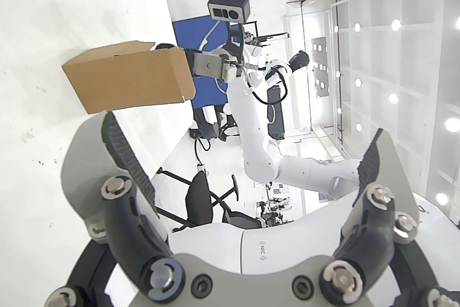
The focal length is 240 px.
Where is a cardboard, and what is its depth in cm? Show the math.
Position in the image: (122, 75)
Opposite edges: (70, 82), (188, 67)
Span in the image = √((188 − 70)² + (82 − 67)²) = 119 px
Physical span ≈ 17.2 cm
Depth = focal length × physical span / span in the image = 240 × 17.2 / 119 = 34.7 cm
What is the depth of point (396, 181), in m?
0.090
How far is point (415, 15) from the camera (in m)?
4.761
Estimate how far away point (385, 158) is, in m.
0.100
